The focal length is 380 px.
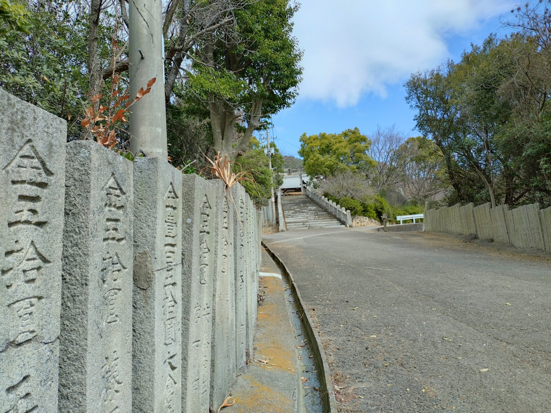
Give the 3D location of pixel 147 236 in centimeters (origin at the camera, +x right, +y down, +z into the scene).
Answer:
(-61, 14, 180)

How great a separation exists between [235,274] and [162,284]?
5.48 ft

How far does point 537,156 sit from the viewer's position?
1040 cm

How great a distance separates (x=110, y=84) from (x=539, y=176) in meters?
11.5

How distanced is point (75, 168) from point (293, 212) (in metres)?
29.4

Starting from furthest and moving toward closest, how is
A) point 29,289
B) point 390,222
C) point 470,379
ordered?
point 390,222, point 470,379, point 29,289

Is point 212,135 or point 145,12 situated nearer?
point 145,12

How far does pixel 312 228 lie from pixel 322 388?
2315 cm

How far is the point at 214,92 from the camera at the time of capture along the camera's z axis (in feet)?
31.7

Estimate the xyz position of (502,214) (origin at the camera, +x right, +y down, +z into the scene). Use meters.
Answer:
(7.47, 0.27, 12.38)

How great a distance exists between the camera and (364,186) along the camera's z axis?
101ft

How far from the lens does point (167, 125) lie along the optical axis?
12.0 m

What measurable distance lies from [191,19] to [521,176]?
35.7 feet

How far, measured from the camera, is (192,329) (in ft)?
7.39

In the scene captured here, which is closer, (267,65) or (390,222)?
(267,65)

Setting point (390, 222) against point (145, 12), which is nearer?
point (145, 12)

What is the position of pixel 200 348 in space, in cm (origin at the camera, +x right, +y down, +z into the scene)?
(-47, 89, 236)

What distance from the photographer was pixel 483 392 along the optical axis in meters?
3.22

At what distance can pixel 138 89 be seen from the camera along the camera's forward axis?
391 cm

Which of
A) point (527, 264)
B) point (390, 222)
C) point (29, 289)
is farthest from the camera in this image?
point (390, 222)

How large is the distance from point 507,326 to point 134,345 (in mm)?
4710

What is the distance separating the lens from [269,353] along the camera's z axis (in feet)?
12.8

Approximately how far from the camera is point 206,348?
245 centimetres
